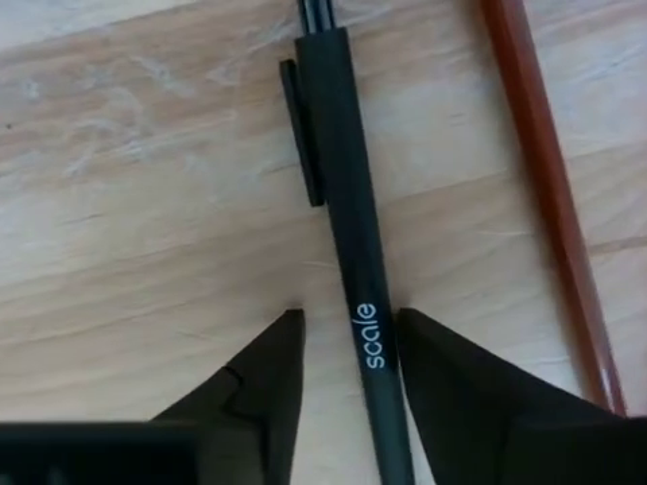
Is pixel <120, 23> nearer the camera than pixel <599, 367> is? True or false?

true

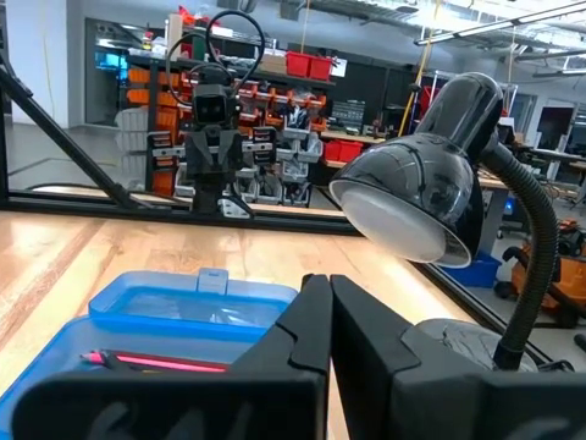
Is pixel <232, 139> nearer the camera than pixel <77, 77> is? True or false?

true

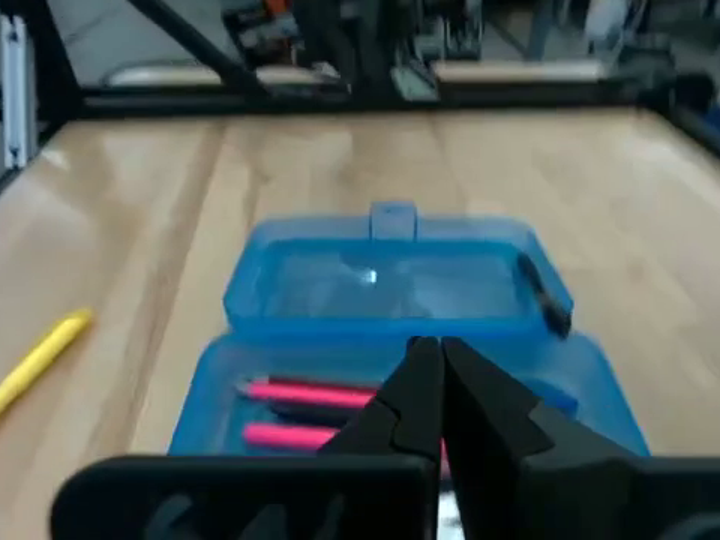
Is pixel <26, 239> nearer the camera than pixel <168, 416> is? True or false?

false

